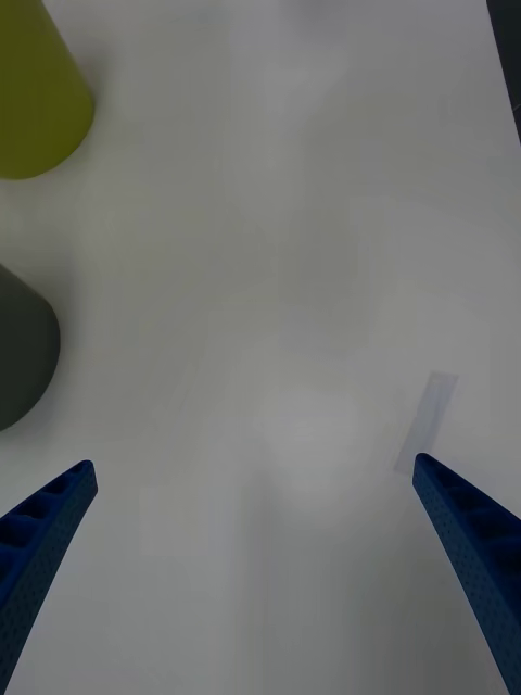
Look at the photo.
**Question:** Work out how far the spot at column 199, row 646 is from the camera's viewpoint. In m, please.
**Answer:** 0.305

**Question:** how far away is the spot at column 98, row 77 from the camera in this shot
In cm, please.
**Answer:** 52.1

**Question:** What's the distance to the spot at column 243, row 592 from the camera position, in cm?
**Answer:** 31.2

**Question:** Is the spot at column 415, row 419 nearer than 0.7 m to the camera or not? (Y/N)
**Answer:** Y

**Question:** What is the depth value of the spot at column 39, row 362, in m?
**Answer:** 0.386

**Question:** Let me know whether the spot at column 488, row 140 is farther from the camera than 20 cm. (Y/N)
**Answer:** Y

